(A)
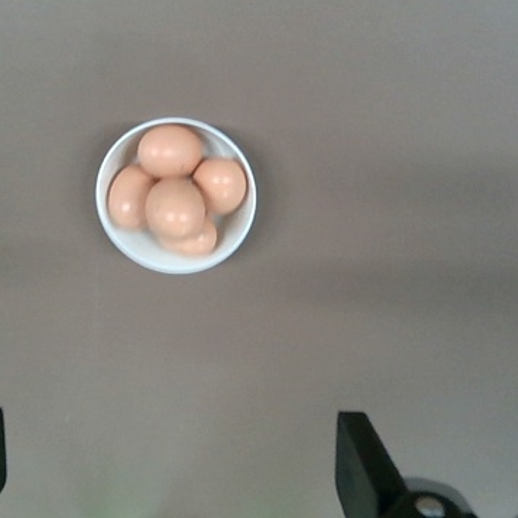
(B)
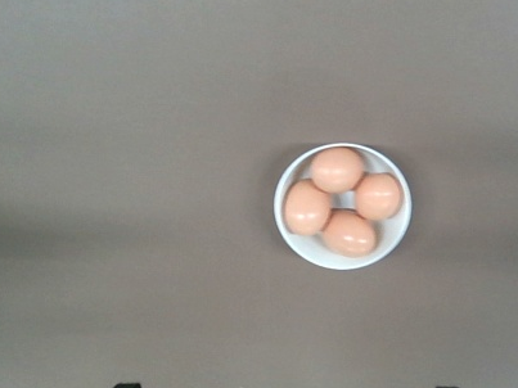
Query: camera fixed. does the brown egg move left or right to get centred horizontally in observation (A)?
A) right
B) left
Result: A
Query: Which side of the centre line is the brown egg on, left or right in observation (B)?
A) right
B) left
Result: A
